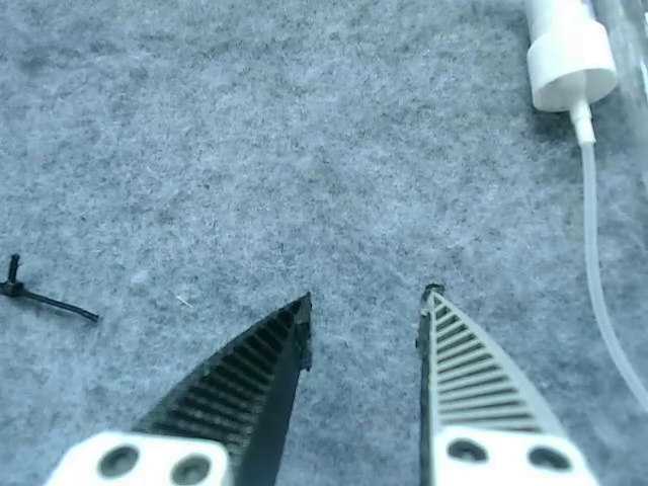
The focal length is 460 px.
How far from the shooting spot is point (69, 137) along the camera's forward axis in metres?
0.156

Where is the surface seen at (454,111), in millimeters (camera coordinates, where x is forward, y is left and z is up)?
(146, -41, 42)

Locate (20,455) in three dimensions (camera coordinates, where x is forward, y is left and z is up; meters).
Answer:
(0.133, 0.089, -0.062)

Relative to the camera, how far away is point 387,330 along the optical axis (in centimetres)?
13.1

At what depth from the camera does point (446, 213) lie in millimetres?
138

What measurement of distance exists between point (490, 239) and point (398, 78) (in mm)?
60

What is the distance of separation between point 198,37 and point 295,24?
0.112 feet

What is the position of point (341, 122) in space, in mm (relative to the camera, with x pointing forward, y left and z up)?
(148, -5, 39)

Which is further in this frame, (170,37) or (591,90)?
(170,37)

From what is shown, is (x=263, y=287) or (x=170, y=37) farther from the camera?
(x=170, y=37)

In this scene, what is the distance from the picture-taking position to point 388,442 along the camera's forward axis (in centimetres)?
12.5

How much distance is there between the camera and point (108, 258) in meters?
0.144

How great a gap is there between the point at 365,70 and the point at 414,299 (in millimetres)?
77

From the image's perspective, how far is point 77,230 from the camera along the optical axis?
0.148m

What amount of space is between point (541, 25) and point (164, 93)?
123 millimetres

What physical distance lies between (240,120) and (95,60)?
0.060m

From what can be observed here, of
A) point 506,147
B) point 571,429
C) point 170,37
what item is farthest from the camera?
point 170,37

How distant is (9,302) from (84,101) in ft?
0.234

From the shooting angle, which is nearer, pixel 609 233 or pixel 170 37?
pixel 609 233

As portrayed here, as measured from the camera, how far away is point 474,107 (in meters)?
0.145

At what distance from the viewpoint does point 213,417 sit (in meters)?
0.080

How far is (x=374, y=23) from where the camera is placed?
0.512 feet

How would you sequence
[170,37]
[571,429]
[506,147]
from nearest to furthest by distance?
[571,429]
[506,147]
[170,37]
